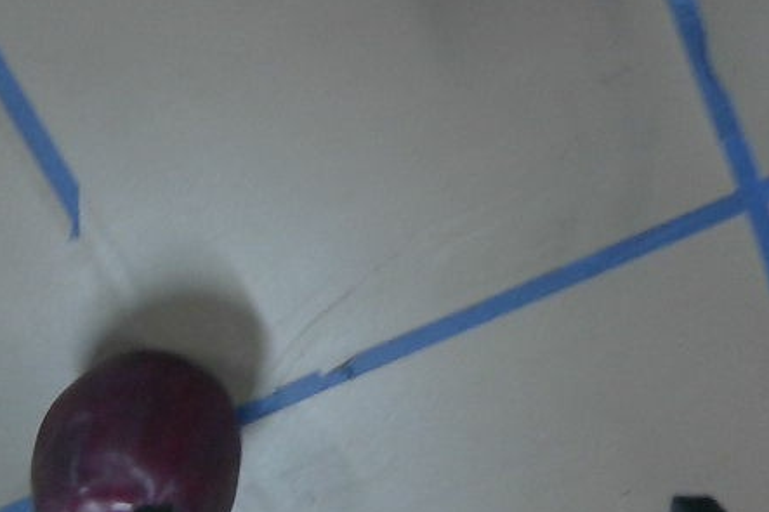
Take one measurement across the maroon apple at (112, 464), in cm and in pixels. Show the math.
True span ≈ 7.3 cm
Edges: (31, 477), (240, 446)
Span in the image = √((240 - 31)² + (477 - 446)²) = 211 px
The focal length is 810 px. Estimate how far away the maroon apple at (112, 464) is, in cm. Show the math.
Distance = focal length × true span / span in the image = 810 × 7.3 / 211 = 28.0 cm
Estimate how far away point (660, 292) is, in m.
0.33
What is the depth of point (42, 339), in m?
0.33
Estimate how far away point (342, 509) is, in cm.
35.7
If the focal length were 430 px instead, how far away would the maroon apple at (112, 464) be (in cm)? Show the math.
Distance = focal length × true span / span in the image = 430 × 7.3 / 211 = 14.9 cm
